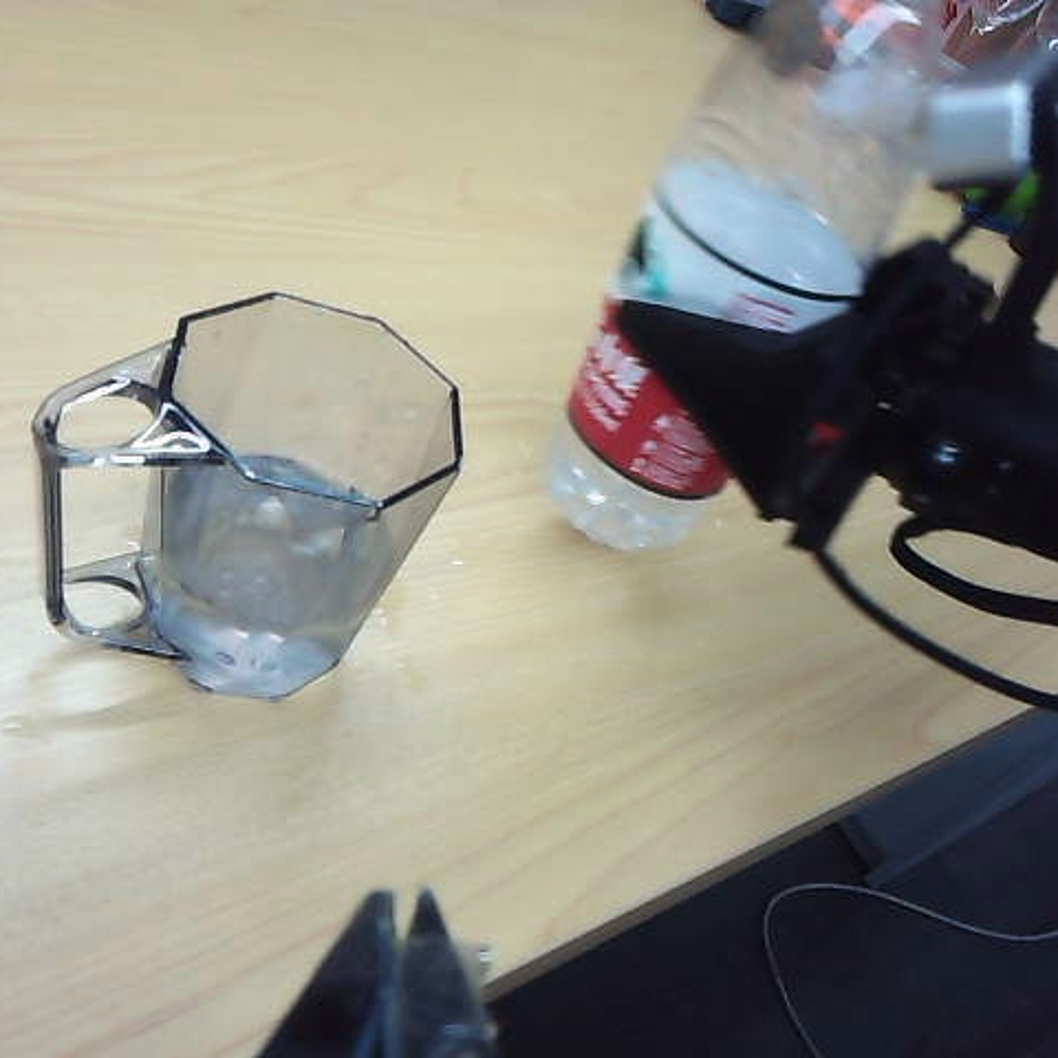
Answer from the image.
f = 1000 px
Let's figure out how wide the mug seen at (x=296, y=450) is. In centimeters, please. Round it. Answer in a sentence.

A grasp on the mug seen at (x=296, y=450) requires a jaw opening of about 10 cm.

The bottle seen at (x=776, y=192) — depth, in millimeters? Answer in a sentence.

The camera is separated from the bottle seen at (x=776, y=192) by 296 mm.

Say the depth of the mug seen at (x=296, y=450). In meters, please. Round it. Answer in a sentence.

The mug seen at (x=296, y=450) lies at roughly 0.32 m from the camera.

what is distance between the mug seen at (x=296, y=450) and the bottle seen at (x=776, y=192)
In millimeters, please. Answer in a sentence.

The mug seen at (x=296, y=450) and the bottle seen at (x=776, y=192) sit about 165 mm from each other.

